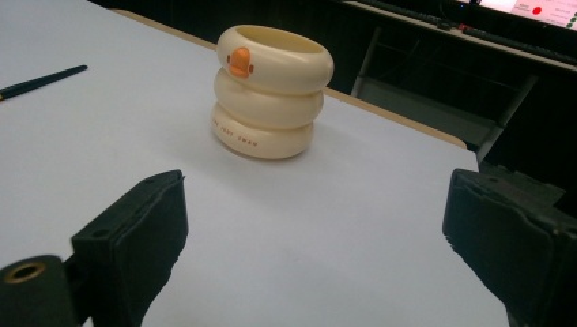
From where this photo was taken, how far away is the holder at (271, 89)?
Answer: 0.233 metres
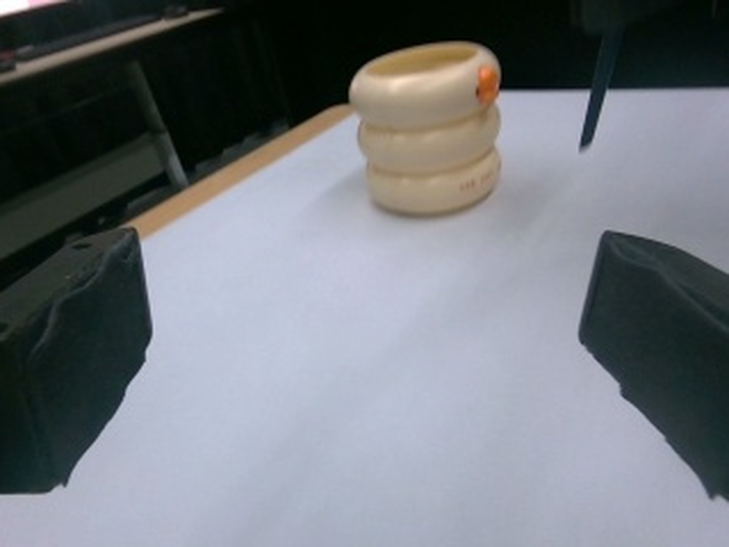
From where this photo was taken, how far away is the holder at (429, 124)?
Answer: 0.322 metres
